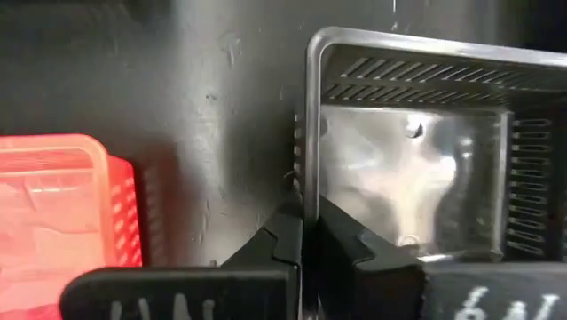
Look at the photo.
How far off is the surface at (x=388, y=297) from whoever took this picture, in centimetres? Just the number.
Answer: 4.4
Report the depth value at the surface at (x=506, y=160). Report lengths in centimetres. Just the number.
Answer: 18.3
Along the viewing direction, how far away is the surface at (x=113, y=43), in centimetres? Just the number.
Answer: 15.0
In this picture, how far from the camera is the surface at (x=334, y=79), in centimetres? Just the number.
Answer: 12.4
